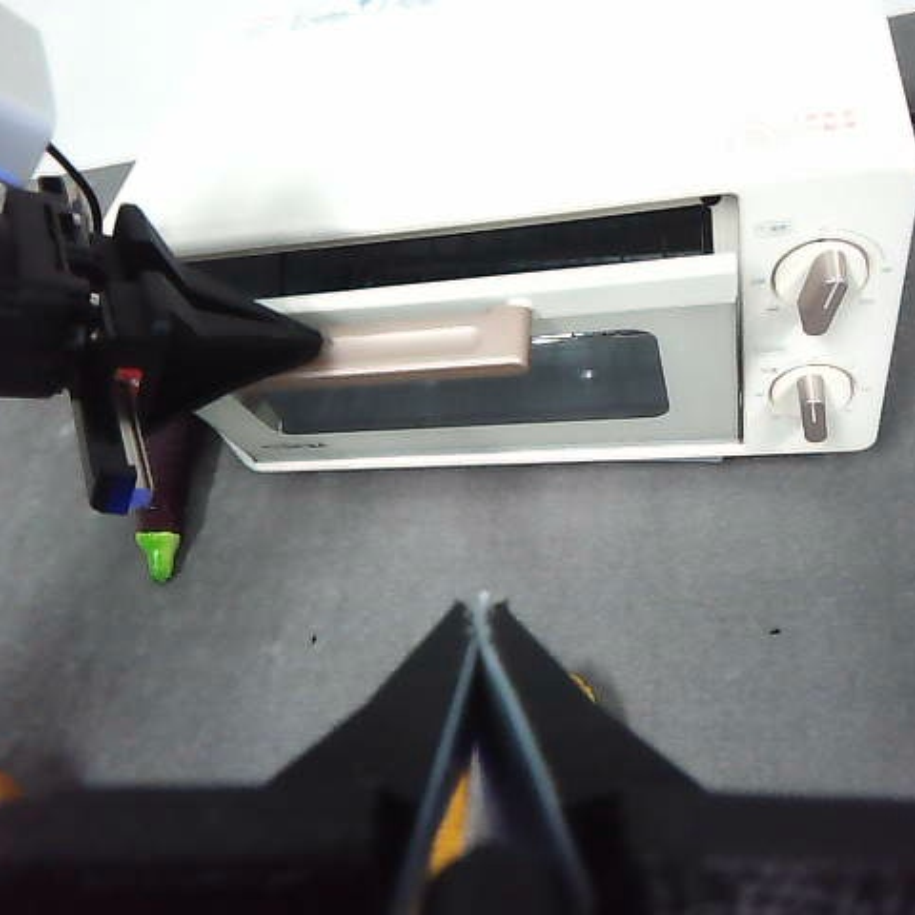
- the handle near column 485, row 344 distance from fingertips: 241 mm
